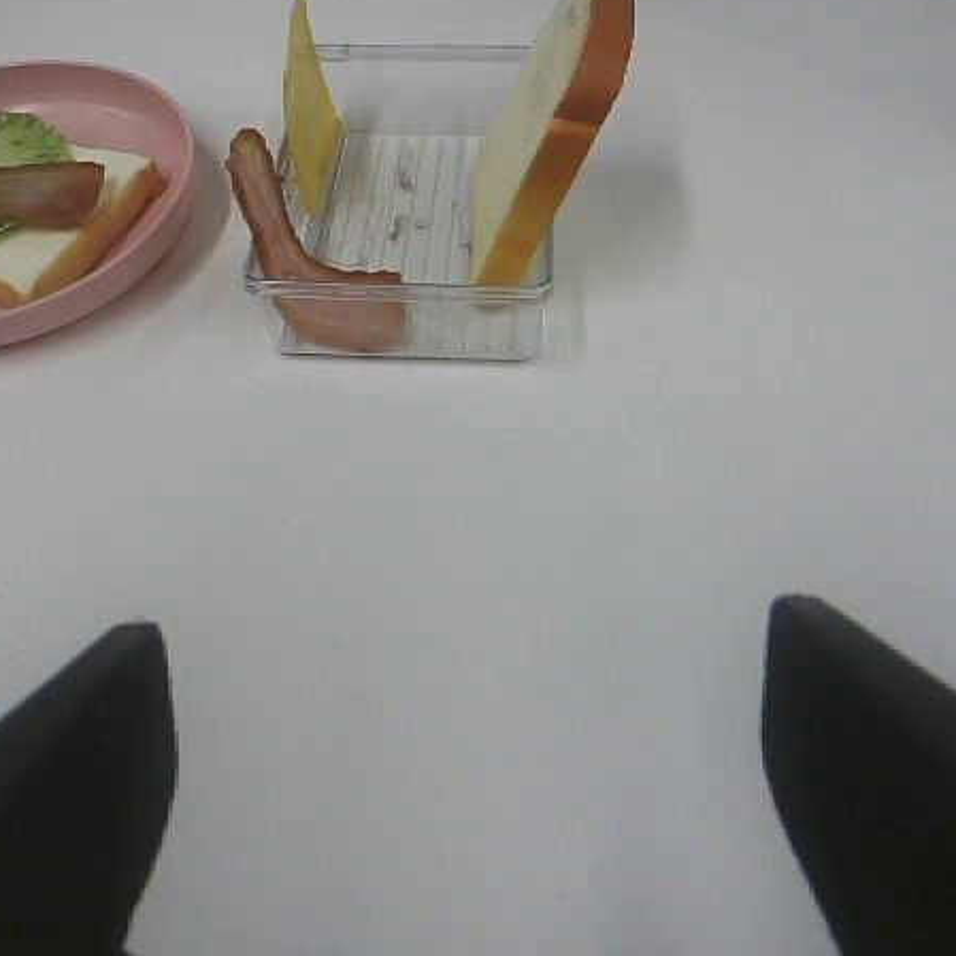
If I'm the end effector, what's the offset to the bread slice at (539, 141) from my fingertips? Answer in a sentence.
Getting the fingertips onto the bread slice at (539, 141) requires moving 4.3 cm right, 1.8 cm up and 34.3 cm forward.

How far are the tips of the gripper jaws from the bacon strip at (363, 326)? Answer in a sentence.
The straight-line distance between the gripper tips and the bacon strip at (363, 326) is 35.6 cm.

